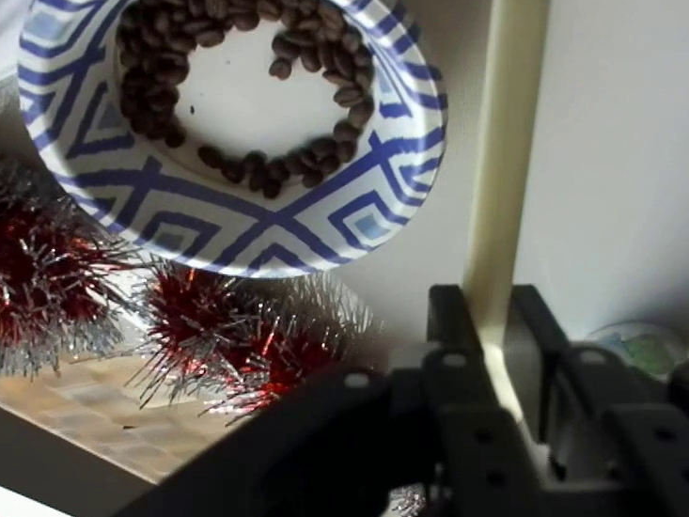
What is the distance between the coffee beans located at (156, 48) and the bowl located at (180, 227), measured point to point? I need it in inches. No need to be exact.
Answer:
About 3 in.
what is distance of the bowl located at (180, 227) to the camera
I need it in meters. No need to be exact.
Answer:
Roughly 0.29 m.
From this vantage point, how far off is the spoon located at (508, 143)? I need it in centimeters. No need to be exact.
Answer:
I'd estimate 14 cm.
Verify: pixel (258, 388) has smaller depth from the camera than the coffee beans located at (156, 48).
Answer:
no
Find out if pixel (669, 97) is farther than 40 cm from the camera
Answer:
no
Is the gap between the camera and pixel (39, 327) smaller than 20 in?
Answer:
yes
